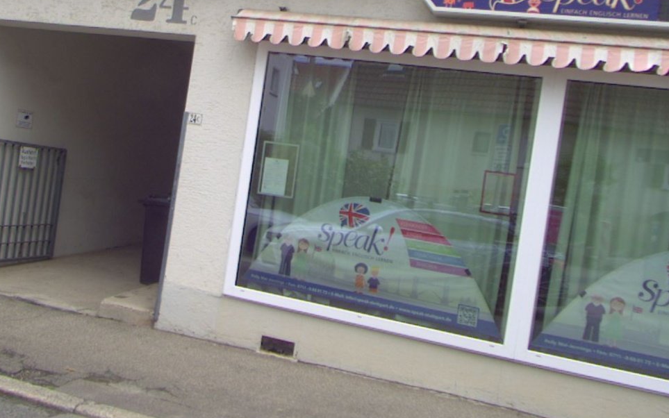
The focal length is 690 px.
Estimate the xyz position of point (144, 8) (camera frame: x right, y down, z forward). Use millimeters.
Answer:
(-1765, -1794, 6138)

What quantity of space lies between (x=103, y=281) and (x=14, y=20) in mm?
3015

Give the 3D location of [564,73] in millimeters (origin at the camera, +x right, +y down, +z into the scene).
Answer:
(1706, -992, 5417)

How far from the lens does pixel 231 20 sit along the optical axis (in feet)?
19.6

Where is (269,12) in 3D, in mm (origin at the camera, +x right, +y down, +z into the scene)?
(-558, -1602, 5734)

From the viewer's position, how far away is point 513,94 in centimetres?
561

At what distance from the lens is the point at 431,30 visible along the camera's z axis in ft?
17.5

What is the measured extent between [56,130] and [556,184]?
5.92m

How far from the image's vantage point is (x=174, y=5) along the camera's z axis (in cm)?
605

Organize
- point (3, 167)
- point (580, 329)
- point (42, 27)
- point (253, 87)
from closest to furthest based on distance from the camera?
1. point (580, 329)
2. point (253, 87)
3. point (42, 27)
4. point (3, 167)

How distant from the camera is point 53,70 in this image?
26.3 feet

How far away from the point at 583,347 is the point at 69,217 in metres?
6.40

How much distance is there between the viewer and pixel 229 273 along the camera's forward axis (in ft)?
19.5

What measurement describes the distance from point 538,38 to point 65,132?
5894 mm

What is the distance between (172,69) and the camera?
36.3 feet

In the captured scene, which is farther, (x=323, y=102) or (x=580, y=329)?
(x=323, y=102)

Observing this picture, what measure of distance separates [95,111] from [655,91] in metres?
6.70

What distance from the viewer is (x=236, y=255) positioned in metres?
5.92

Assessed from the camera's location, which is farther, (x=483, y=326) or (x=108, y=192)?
(x=108, y=192)

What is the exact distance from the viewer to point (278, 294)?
20.0 ft

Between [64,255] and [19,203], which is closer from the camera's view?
[19,203]

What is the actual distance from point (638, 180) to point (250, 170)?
9.84ft

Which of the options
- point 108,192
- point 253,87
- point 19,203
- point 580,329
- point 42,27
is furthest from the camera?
point 108,192
